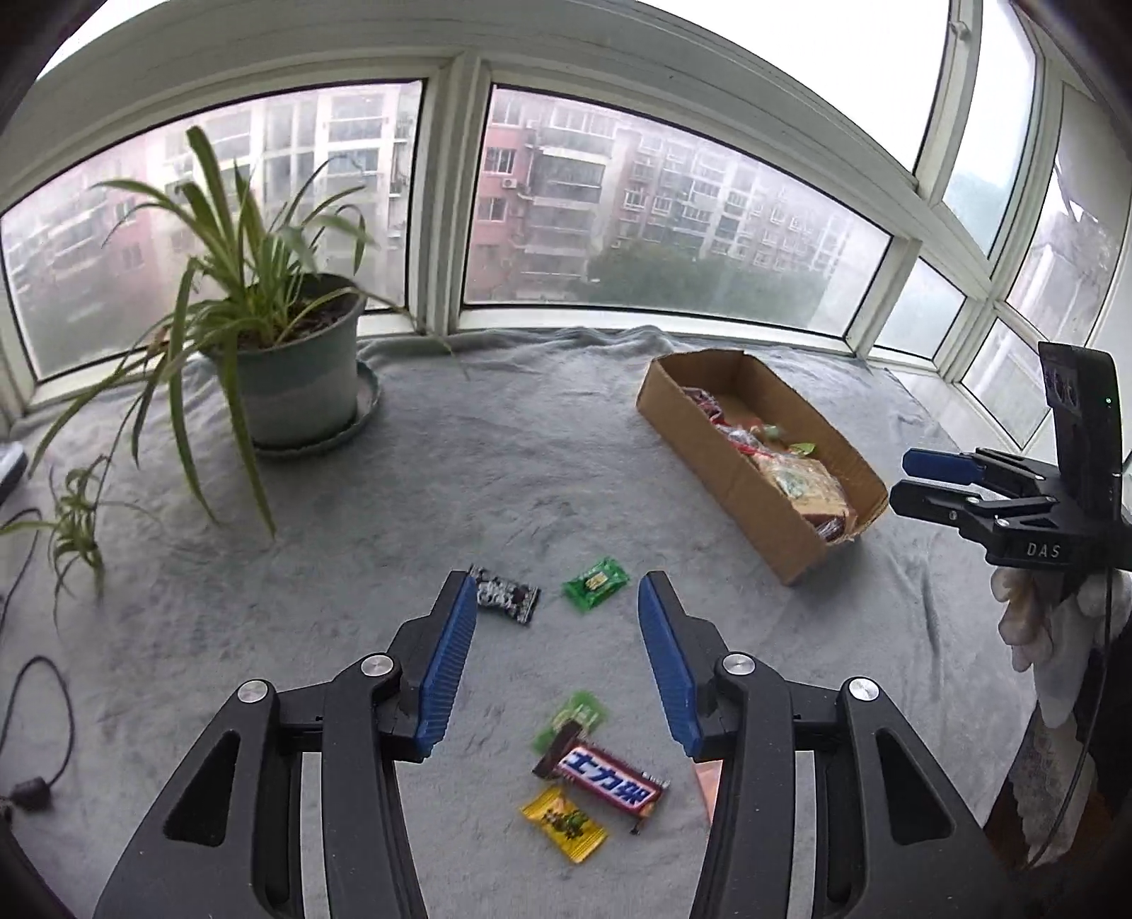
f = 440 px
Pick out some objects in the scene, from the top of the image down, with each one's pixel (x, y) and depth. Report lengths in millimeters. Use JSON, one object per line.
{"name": "potted spider plant", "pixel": [278, 333], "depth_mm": 283}
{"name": "green plant saucer", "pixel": [368, 387], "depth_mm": 404}
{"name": "cardboard box", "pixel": [746, 388], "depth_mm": 513}
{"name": "green candy packet", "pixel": [602, 580], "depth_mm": 305}
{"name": "black candy packet", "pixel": [517, 600], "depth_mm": 282}
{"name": "green candy packet", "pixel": [582, 707], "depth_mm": 238}
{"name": "brown candy bar", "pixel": [569, 757], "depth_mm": 201}
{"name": "yellow candy packet", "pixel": [571, 829], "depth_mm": 178}

